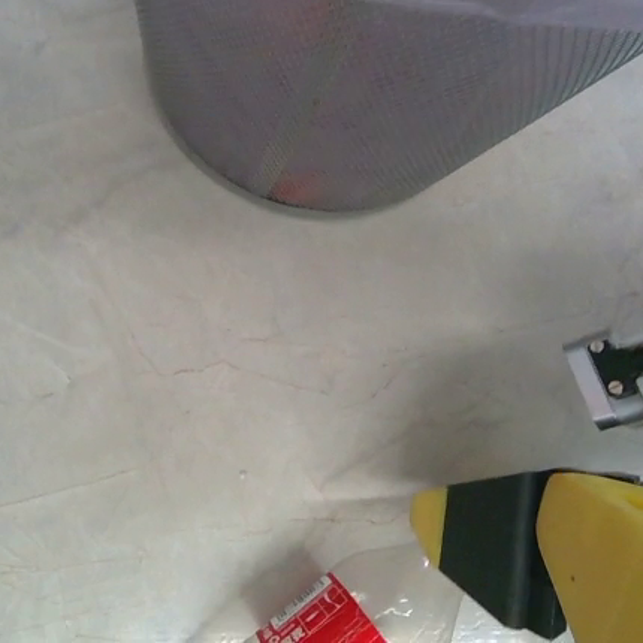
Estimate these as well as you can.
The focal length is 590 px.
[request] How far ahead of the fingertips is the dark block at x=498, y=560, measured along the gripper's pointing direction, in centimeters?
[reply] around 8.7 cm
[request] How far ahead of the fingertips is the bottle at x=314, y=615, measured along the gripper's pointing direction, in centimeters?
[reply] around 11.1 cm
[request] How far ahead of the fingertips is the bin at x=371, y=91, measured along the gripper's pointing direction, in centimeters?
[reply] around 13.6 cm
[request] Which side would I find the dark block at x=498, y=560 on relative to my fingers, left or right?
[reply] right
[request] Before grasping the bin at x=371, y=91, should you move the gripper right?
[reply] yes
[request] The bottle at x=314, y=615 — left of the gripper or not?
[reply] no
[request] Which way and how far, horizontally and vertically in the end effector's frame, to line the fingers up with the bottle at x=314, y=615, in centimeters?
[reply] 3.4 cm right, 18.8 cm down
